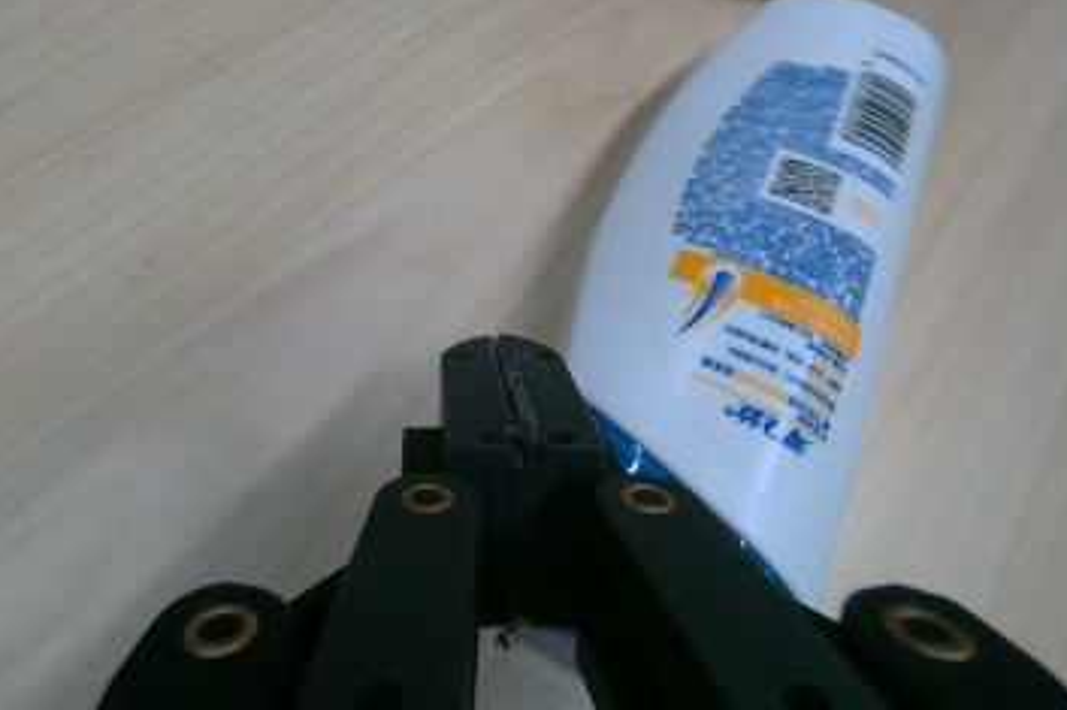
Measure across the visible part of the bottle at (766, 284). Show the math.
Actual size ≈ 5.8 cm
Endpoints: (594, 244), (886, 313)
Size in pixels = √((886 − 594)² + (313 − 244)²) = 300 px
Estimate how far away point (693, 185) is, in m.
0.128
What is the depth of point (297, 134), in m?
0.164
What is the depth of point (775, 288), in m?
0.118
